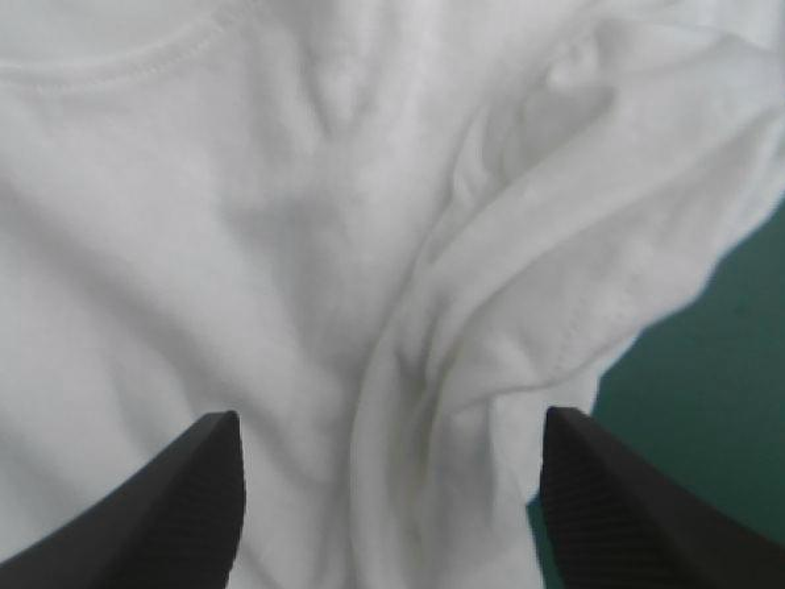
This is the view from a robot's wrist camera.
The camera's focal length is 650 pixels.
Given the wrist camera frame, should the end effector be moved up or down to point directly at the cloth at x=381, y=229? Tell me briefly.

Should be up.

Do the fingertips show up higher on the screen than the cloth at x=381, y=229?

No.

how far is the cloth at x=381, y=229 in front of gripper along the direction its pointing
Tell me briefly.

Approx. 0.059 meters.

